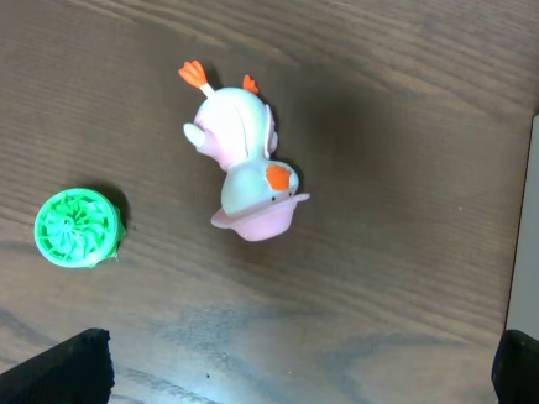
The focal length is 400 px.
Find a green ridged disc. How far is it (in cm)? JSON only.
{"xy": [80, 227], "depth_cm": 25.7}
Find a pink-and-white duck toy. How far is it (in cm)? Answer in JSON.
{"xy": [242, 152], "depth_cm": 26.1}
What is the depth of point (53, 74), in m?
0.304
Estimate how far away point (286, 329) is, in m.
0.282
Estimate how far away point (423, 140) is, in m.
0.322
